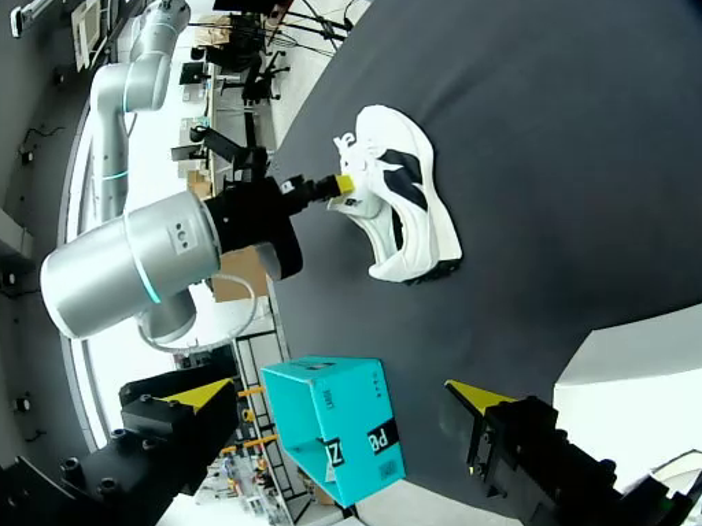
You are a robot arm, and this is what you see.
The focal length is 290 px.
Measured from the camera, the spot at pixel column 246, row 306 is 319.0 centimetres away.
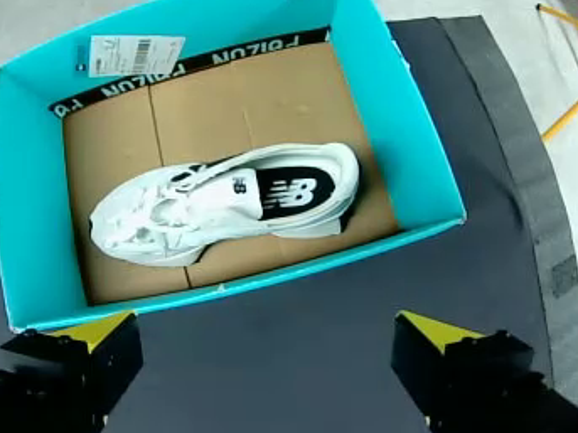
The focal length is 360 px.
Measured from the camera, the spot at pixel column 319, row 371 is 38.7 centimetres away.
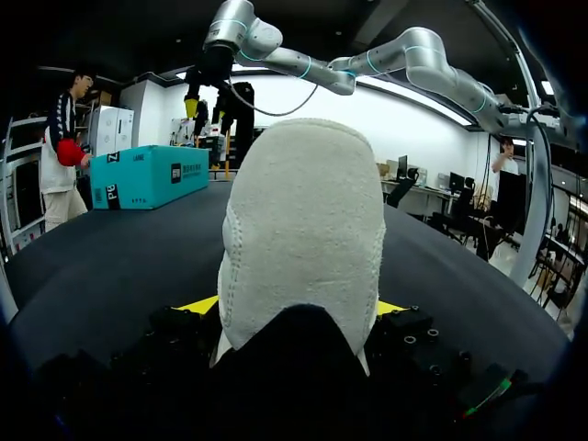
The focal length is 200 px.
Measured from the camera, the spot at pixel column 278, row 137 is 6.7 centimetres away.
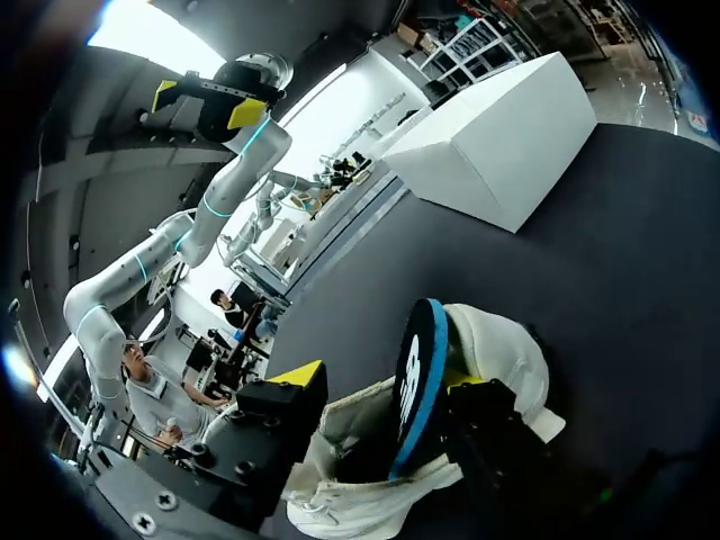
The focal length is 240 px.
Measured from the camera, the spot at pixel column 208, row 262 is 433.3 centimetres away.
